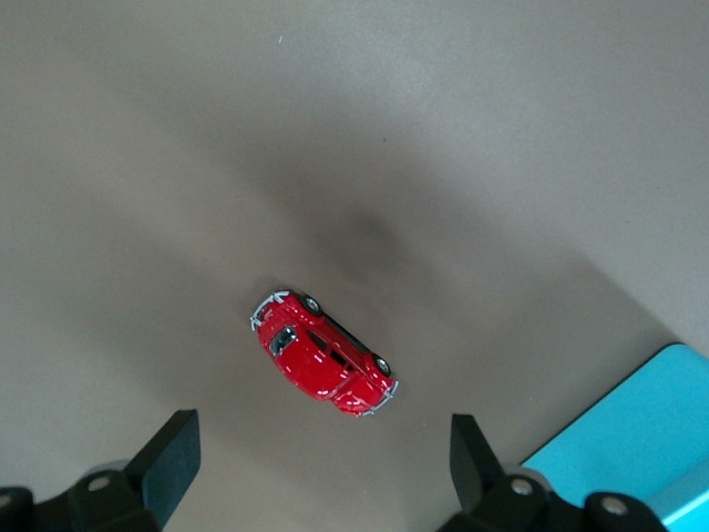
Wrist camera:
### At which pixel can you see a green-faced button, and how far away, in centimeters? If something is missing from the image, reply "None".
None

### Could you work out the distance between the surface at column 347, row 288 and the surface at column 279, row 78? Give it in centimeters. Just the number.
14.2

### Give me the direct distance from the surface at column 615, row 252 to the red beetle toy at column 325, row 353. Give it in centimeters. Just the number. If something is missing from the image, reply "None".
20.3

